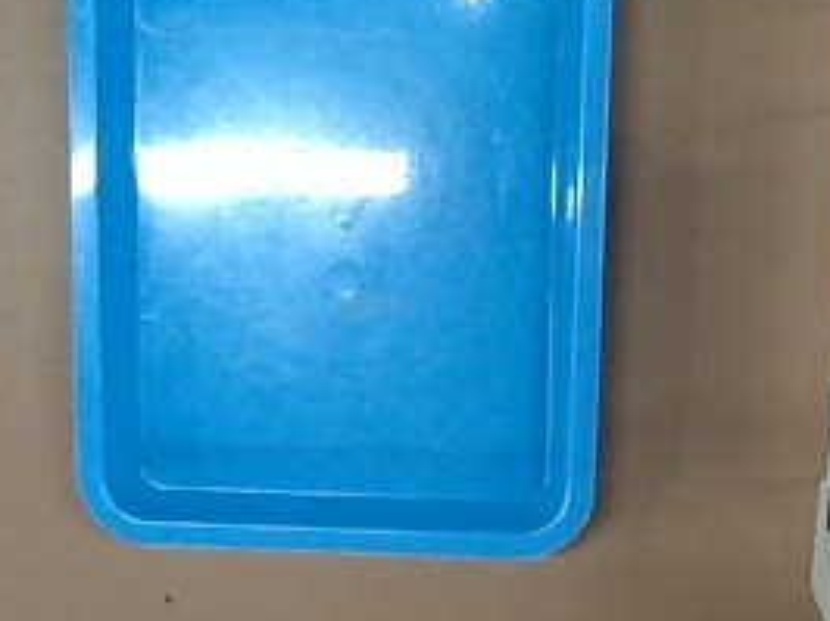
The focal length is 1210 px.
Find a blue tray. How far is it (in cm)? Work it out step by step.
Position in the image: (344, 70)
Endpoints: (73, 205), (604, 217)
Size in pixels = sqrt((604 - 73)**2 + (217 - 205)**2) = 531 px
Actual size ~ 26.3 cm
Depth = focal length * actual size / size in pixels = 1210 * 26.3 / 531 = 59.9 cm
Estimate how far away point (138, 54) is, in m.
0.611
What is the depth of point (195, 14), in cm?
60.7
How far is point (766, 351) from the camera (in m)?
0.626
